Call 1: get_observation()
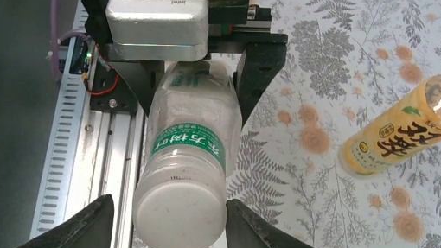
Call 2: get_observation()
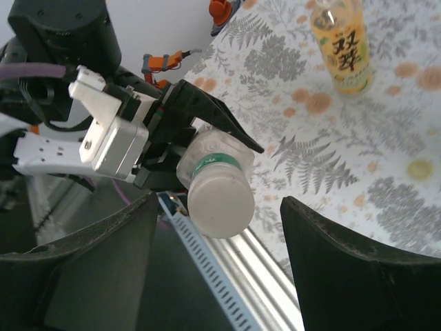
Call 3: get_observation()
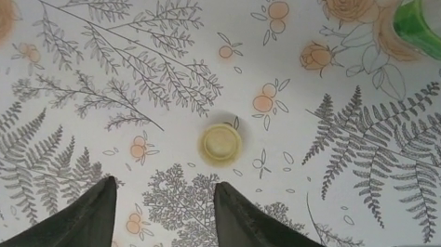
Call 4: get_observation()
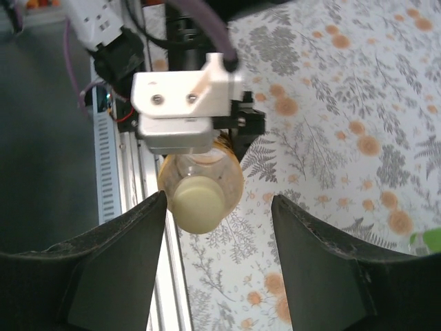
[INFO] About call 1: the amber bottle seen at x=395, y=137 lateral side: right
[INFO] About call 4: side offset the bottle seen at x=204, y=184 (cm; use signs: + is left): 0.8
